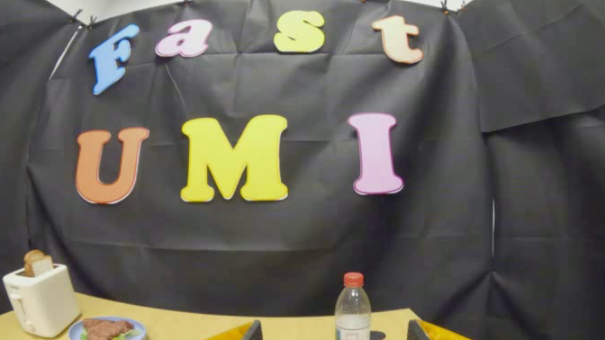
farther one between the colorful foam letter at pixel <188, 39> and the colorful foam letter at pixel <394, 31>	The colorful foam letter at pixel <394, 31>
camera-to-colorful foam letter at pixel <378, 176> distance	96.9 centimeters
